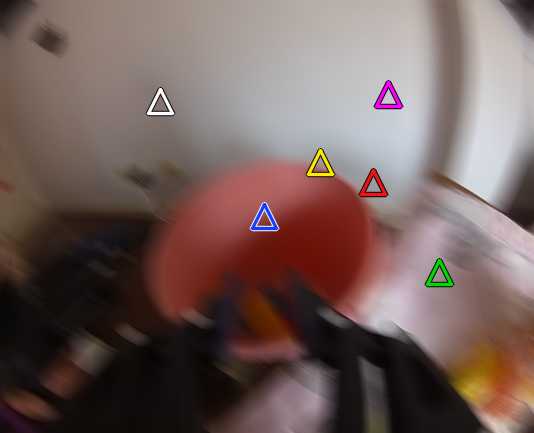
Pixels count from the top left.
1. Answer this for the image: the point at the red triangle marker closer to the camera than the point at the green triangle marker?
no
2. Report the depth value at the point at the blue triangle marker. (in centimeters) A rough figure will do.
31
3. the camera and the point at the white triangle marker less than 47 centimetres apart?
no
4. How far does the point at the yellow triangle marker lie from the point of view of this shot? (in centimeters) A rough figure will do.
68
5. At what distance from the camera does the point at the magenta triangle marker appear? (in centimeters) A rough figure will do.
45
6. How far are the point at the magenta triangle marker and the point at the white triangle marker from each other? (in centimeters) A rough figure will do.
73
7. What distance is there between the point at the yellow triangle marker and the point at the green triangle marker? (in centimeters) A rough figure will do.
58
